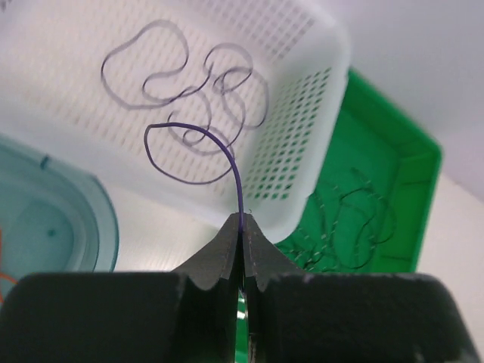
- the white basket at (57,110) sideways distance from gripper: Left 18 cm.
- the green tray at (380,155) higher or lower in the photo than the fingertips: Higher.
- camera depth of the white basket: 29 cm.
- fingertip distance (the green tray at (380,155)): 40 cm.
